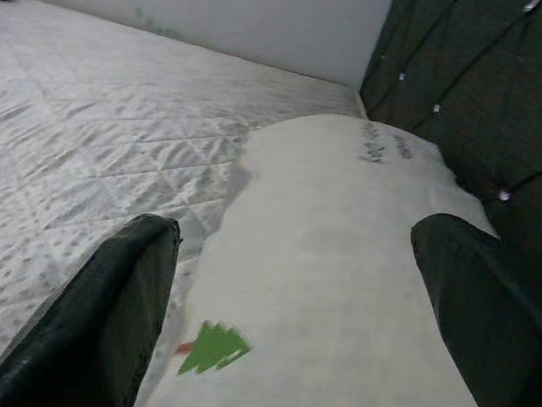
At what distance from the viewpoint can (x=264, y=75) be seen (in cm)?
117.3

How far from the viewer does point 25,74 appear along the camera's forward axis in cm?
76.9

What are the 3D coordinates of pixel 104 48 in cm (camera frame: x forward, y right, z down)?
(102.7, -47.8, -44.5)

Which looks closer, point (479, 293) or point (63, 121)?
point (479, 293)

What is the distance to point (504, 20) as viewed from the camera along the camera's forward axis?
0.491 m

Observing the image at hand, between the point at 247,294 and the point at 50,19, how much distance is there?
1.293 meters

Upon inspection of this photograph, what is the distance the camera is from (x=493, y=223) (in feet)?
1.350

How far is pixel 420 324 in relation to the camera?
0.735 feet

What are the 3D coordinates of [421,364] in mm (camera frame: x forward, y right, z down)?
(206, 86, 92)

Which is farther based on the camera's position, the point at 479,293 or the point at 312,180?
the point at 312,180

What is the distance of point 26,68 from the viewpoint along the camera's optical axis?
792 millimetres

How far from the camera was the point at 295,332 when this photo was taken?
23.0 centimetres

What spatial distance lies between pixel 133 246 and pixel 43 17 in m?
1.402

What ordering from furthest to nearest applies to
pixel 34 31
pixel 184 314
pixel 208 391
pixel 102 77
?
pixel 34 31
pixel 102 77
pixel 184 314
pixel 208 391

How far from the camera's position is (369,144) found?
422mm

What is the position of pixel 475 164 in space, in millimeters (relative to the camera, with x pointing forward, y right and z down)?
(473, 268, -51)

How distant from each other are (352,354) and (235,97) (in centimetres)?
83.1

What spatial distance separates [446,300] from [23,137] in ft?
2.191

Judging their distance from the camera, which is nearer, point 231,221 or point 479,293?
point 479,293

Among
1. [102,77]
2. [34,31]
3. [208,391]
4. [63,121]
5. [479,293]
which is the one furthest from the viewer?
[34,31]

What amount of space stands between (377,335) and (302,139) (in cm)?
28.7

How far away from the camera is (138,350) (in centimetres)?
7.5

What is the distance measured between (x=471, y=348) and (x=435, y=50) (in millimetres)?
748
